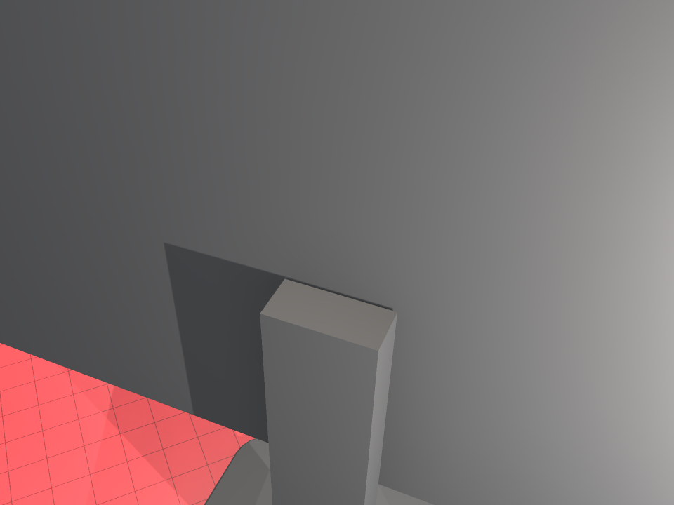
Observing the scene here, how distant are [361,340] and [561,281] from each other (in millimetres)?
84

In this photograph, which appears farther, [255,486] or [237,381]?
[255,486]

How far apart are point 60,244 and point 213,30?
17.6 centimetres

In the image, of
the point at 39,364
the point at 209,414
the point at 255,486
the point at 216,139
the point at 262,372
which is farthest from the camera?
the point at 39,364

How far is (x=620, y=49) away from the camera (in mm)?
205

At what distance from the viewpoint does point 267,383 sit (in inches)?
12.99

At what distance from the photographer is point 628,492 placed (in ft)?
1.040

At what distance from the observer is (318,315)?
301mm

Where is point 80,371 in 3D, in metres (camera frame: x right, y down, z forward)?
(-0.168, 0.078, 0.449)

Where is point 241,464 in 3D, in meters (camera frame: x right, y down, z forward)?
(-0.077, 0.170, 0.550)

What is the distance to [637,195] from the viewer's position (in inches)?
9.07

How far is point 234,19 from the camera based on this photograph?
0.250m

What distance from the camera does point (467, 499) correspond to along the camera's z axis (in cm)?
36.8

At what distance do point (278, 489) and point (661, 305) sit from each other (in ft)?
0.763

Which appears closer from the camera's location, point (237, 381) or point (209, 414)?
point (237, 381)

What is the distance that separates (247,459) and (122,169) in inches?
12.33

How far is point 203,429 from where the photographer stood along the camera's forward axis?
0.587 meters

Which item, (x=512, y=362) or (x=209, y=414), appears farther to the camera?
(x=209, y=414)

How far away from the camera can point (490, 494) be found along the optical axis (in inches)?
14.10

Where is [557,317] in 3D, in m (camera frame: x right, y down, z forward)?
(0.088, 0.026, 0.273)

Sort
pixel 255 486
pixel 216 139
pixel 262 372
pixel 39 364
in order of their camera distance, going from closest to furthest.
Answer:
pixel 216 139, pixel 262 372, pixel 255 486, pixel 39 364

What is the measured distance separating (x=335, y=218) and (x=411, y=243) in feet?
0.110

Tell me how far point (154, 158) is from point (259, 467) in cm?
32.3
